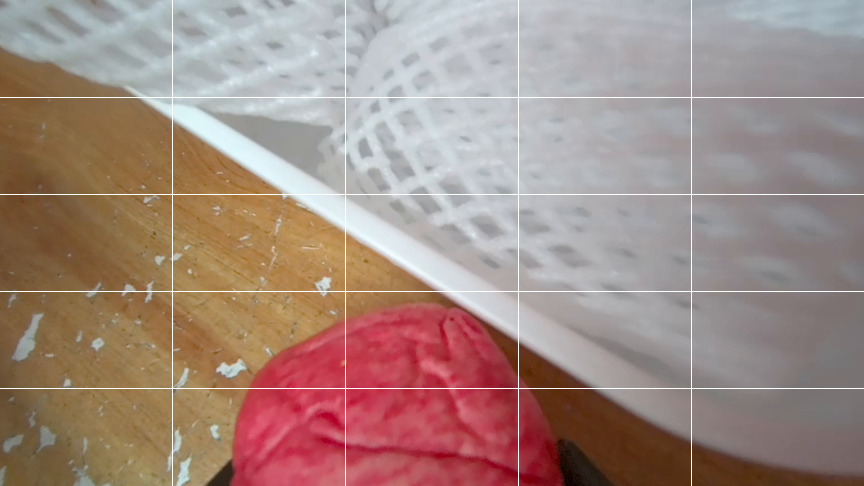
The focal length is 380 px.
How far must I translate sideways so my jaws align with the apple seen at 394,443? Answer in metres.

Left: 0.003 meters

